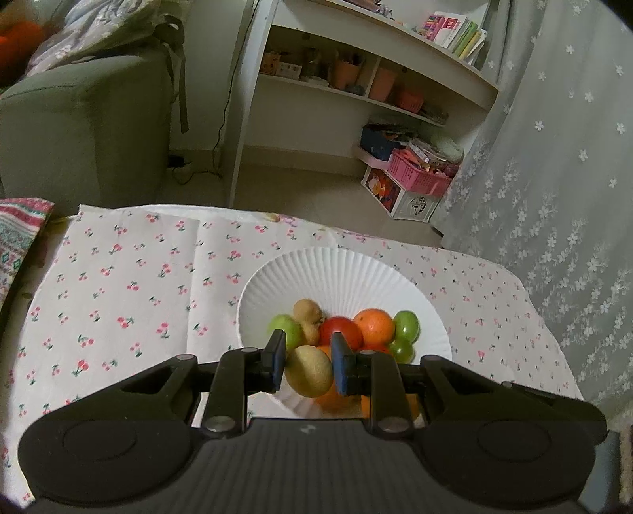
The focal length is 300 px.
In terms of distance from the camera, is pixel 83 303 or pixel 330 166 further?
pixel 330 166

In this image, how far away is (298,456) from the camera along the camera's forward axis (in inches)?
1.95

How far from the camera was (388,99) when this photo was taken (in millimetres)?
1083

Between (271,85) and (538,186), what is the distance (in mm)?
1058

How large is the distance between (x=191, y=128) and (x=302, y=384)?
45.78 inches

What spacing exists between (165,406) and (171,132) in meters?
1.193

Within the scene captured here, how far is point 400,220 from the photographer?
1.270m

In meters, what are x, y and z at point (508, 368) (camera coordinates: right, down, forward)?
(0.280, 0.136, 0.323)

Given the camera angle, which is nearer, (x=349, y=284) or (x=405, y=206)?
(x=349, y=284)

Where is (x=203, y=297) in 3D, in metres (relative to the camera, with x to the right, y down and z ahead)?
(-0.105, 0.026, 0.286)

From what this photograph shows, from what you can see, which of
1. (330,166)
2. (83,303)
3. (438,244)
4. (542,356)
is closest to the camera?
(83,303)

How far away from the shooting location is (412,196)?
3.915 feet

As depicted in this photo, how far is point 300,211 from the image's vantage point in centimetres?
110.8

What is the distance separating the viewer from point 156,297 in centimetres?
27.2

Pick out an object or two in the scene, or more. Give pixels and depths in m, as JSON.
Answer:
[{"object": "plate", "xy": [344, 273], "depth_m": 0.327}]

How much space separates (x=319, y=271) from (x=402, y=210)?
1.041 metres

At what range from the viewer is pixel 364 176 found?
147.8cm

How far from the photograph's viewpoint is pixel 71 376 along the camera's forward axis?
7.20 inches
